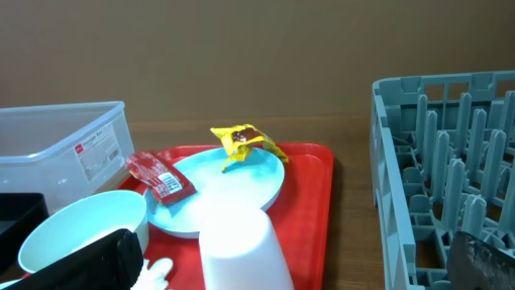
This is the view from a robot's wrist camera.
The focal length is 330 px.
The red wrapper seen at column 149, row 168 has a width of 4.1 centimeters.
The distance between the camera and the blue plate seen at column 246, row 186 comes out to 44.1 centimeters.
